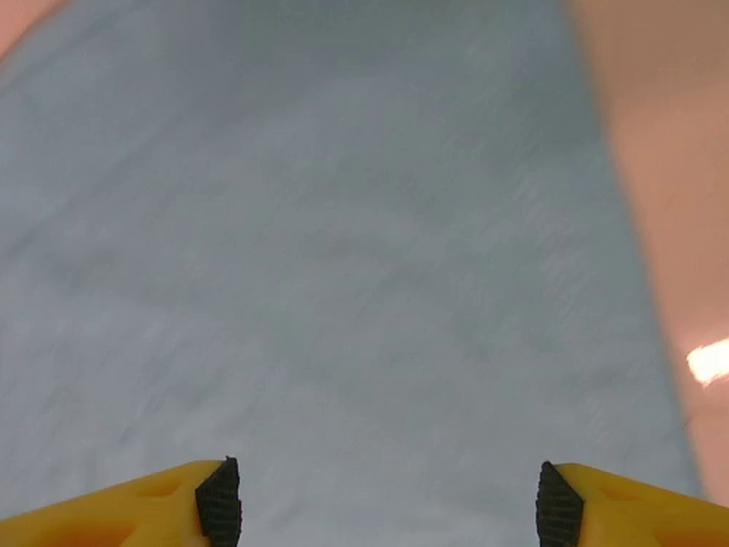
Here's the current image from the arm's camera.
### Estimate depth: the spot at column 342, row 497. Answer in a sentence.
Measured from the camera, the spot at column 342, row 497 is 18.5cm away.

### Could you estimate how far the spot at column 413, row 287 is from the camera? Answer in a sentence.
The distance between the lens and the spot at column 413, row 287 is 15.6cm.

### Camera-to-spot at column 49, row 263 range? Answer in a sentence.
The distance between the camera and the spot at column 49, row 263 comes out to 17.7cm.

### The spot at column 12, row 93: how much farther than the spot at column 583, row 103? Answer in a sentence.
Compared with the spot at column 583, row 103, the spot at column 12, row 93 is farther from the lens by 2.8cm.

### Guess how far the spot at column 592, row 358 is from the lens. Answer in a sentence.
The photo places the spot at column 592, row 358 at a depth of 15.3cm.

